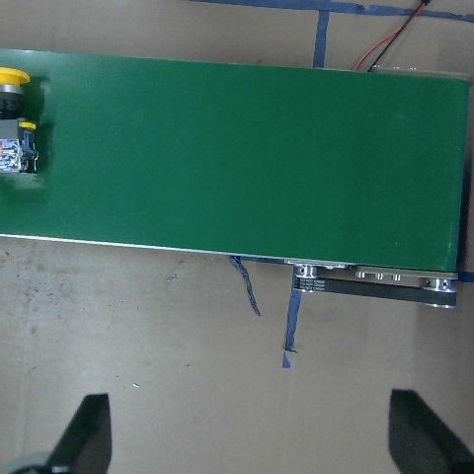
- How far is the yellow cap at (10, 76) displaced vertically from the end effector's aim, in the end effector frame? Reply in plain English.
- The gripper-frame vertical offset from the gripper line to the yellow cap at (10, 76) comes out to 6.3 in up.
- Give the horizontal offset in the image from the fingertips to the yellow cap at (10, 76). Reply in plain English.
- With respect to the gripper tips, the lateral displacement of the yellow cap at (10, 76) is 6.7 in to the left.
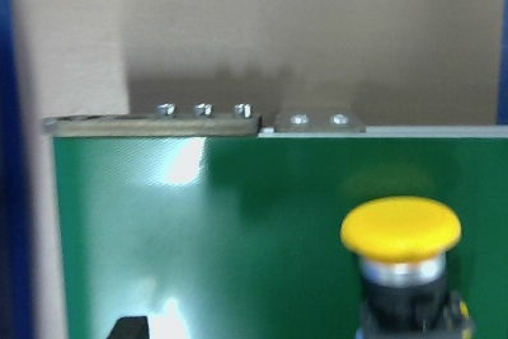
- How far is the yellow cap displaced vertically from the end effector's aim, in the end effector frame? Reply in plain English.
- The gripper-frame vertical offset from the gripper line to the yellow cap comes out to 0.5 in up.
- Give the horizontal offset in the image from the fingertips to the yellow cap. Reply in plain English.
- With respect to the gripper tips, the lateral displacement of the yellow cap is 0.9 in to the right.
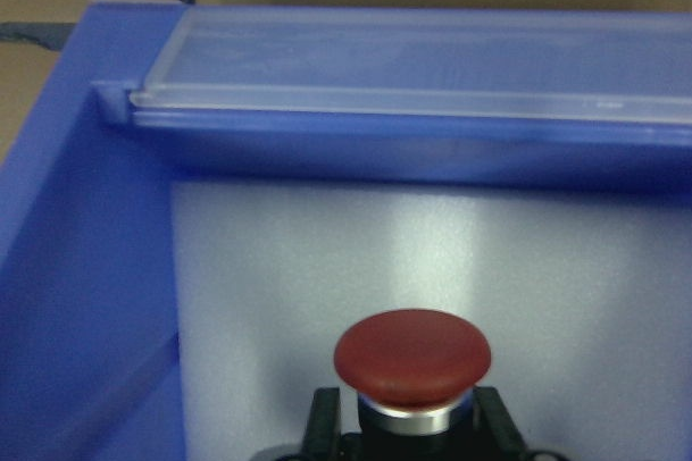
- How far is the red button displaced vertically from the end effector's aim, in the end effector frame? Reply in plain English.
- The gripper-frame vertical offset from the gripper line to the red button comes out to 1.1 in up.
